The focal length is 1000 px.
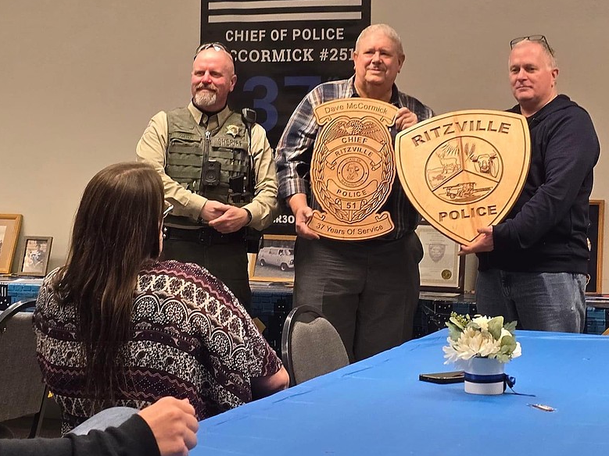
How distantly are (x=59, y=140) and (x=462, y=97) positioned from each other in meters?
2.30

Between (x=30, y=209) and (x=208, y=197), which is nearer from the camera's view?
(x=208, y=197)

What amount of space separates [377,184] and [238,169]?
0.61m

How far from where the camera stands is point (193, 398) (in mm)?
2096

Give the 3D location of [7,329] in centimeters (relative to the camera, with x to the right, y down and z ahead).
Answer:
(-78, 26, 265)

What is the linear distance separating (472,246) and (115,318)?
5.91ft

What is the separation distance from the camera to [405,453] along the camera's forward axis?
4.91 ft

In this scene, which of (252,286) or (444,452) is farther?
(252,286)

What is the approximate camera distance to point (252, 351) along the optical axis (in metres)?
2.12

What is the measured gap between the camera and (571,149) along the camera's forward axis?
11.7ft

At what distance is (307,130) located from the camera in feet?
13.5

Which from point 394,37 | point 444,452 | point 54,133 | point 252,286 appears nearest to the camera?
point 444,452

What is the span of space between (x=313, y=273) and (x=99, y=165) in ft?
6.99

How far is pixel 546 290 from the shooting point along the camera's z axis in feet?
11.6

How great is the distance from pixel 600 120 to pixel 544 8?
0.63 m

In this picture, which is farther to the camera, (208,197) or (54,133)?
(54,133)

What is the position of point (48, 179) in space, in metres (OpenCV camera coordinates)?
(-1.46, -0.28, 5.77)

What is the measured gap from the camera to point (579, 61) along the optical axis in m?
4.96

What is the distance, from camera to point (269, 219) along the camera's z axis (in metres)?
4.14

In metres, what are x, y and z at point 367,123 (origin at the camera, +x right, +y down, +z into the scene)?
(0.25, -0.41, 3.96)

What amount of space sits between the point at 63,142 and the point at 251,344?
391cm

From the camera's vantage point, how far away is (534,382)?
2194mm

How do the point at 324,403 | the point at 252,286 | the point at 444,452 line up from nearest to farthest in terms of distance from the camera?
the point at 444,452, the point at 324,403, the point at 252,286
